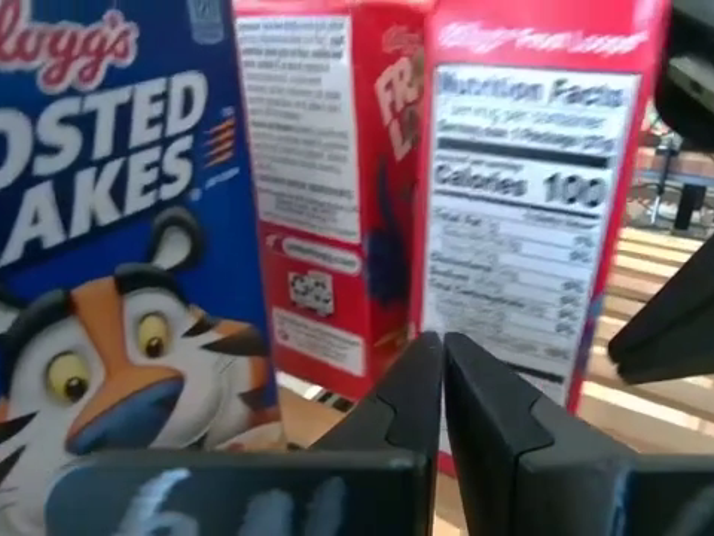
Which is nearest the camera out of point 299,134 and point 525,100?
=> Point 525,100
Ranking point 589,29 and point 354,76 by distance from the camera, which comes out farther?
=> Point 354,76
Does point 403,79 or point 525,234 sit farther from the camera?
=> Point 403,79
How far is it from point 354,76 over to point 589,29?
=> 53 mm
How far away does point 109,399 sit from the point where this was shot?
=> 88 mm
